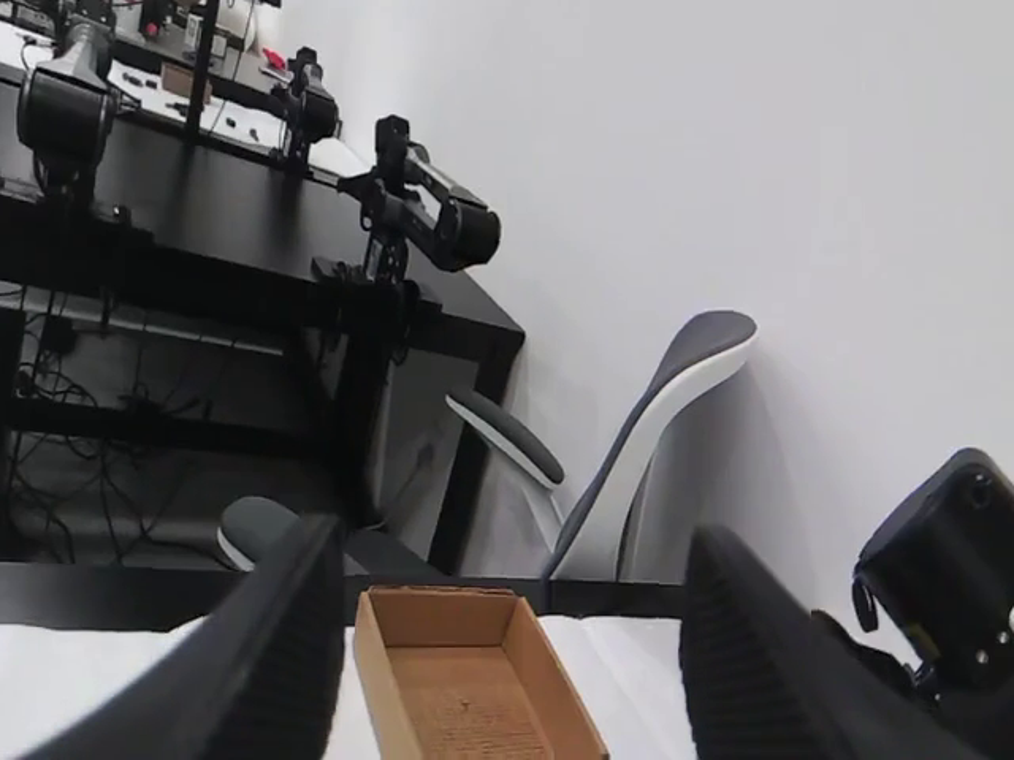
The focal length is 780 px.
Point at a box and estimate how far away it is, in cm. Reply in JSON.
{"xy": [477, 683], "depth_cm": 49.0}
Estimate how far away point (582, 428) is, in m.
1.012
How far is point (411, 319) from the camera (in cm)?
106.9
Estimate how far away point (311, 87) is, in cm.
146.9
